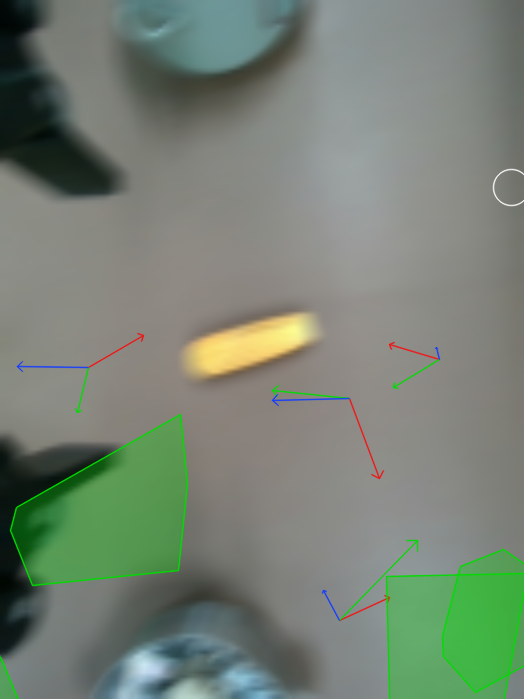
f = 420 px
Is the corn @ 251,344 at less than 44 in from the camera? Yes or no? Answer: yes
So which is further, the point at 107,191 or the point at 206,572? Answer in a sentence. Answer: Of the point at 107,191 and the point at 206,572, the more remote from the camera is the point at 206,572.
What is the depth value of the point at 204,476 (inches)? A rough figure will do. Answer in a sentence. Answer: In camera coordinates, the point at 204,476 has a depth of 22 in.
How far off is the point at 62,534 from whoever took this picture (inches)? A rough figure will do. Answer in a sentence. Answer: As far as I can tell, the point at 62,534 is 23 in from the camera.
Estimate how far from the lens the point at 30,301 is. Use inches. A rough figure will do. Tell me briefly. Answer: The camera depth at the point at 30,301 is 24 in.
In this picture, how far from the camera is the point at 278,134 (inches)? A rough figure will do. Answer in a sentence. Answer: The distance between the lens and the point at 278,134 is 22 in.
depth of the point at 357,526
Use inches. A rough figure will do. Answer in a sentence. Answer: In this image, the depth of the point at 357,526 is roughly 21 in.
